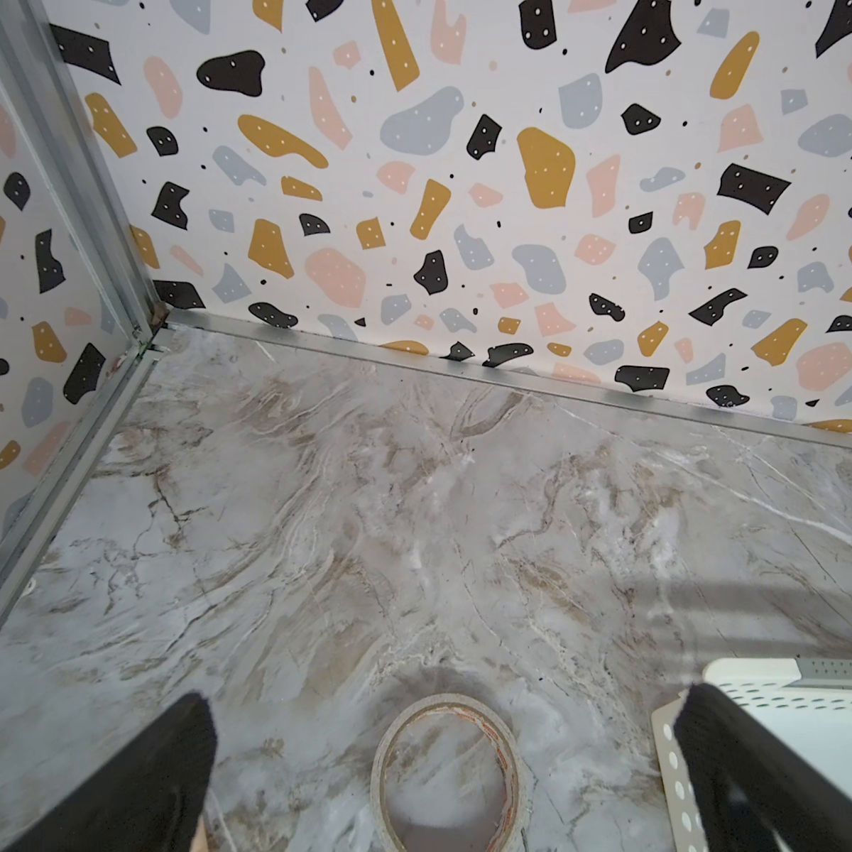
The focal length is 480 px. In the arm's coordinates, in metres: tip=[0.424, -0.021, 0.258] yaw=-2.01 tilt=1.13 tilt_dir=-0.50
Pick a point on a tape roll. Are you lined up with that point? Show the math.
Tape roll: at (447, 702)
Where the gripper would land, going straight down: (387, 804)
Offset right in the image ~ 0.034 m
Offset up in the image ~ 0.049 m
Image right, in the arm's axes = (cos(yaw), sin(yaw)) = (cos(-2.01), sin(-2.01)) = (-0.425, -0.905)
Image up, in the arm's axes = (-sin(yaw), cos(yaw)) = (0.905, -0.425)
Move = offset right * image right + offset up * image up = 0.034 * (-0.425, -0.905) + 0.049 * (0.905, -0.425) = (0.030, -0.052) m
New position = tip + move = (0.424, -0.021) + (0.030, -0.052) = (0.454, -0.073) m
Distance to move = sqrt(0.030**2 + (-0.052)**2) = 0.060 m
Lined up (within 0.02 m)? 0.060 >= 0.02, so no
